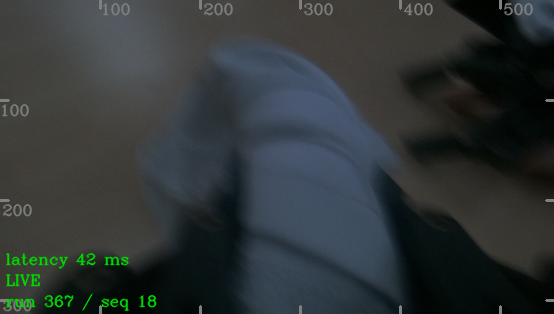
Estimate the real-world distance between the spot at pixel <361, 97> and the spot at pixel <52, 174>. 27.0cm
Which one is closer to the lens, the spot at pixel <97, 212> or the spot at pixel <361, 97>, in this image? the spot at pixel <97, 212>
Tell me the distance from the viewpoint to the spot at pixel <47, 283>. 16.4cm
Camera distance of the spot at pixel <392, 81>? 31.0cm
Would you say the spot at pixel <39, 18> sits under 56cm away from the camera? yes
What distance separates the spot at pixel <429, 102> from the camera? 30.2cm
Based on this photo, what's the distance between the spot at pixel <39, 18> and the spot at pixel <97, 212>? 22.0cm
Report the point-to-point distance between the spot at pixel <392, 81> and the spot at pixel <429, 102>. 4.4cm
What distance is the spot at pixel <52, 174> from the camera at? 19.7cm
